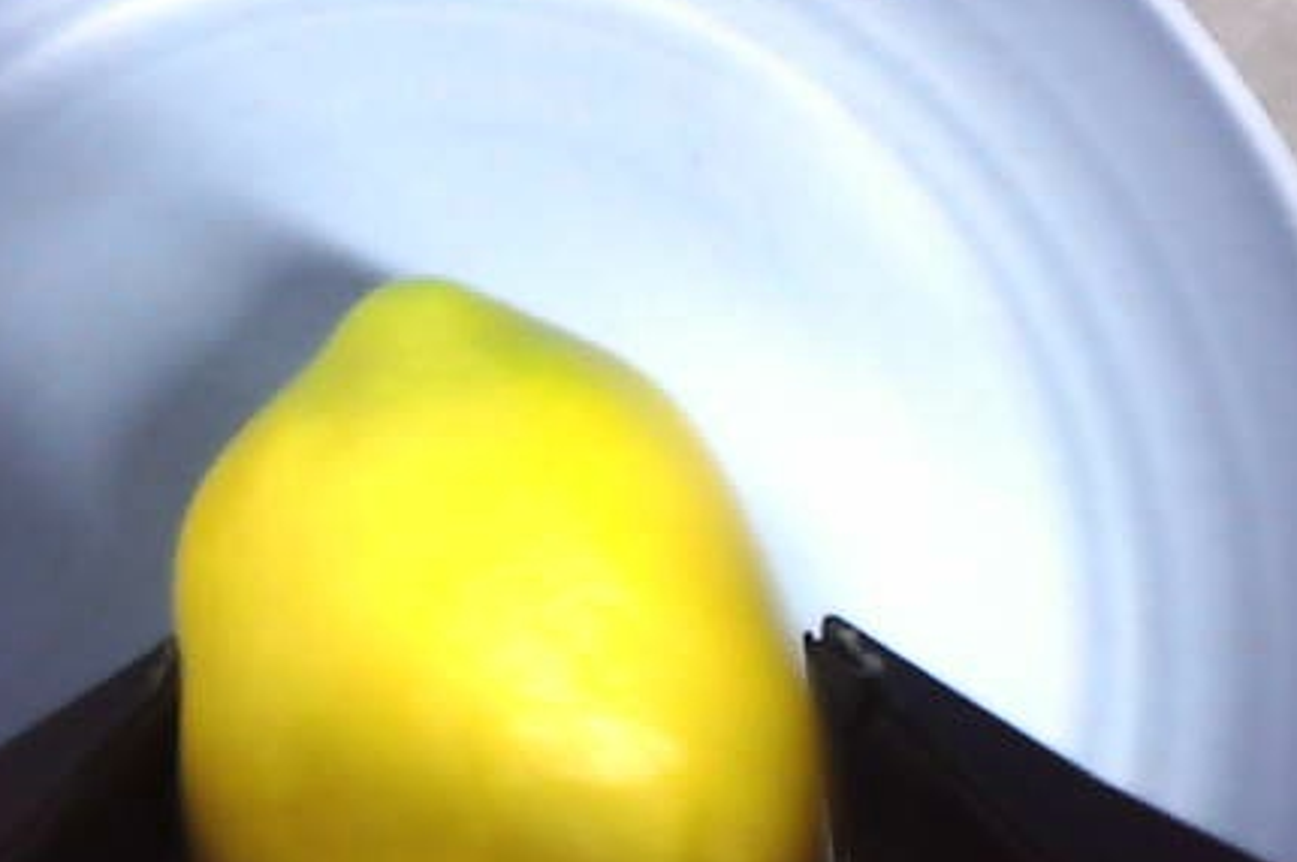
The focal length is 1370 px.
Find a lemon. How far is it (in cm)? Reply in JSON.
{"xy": [496, 706], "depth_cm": 9.8}
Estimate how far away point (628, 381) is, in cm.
15.4
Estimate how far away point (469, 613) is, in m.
0.101
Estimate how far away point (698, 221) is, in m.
0.182
